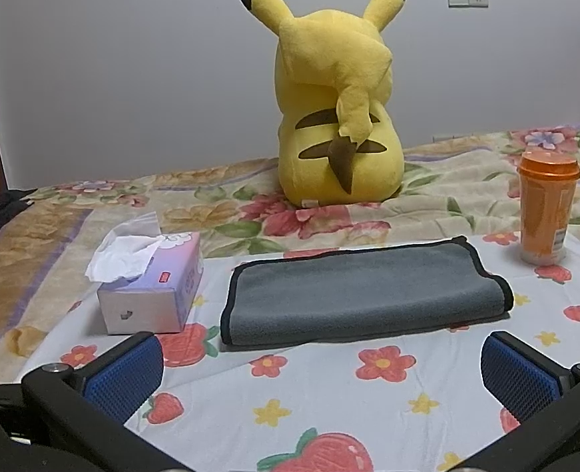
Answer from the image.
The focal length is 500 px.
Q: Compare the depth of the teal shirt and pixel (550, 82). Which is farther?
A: no teal shirt in view
Q: Find a tissue box and give the pixel.
A: (150, 288)
Q: Locate a yellow plush toy and estimate the distance from the camera (millimeters).
A: (337, 113), 831 millimeters
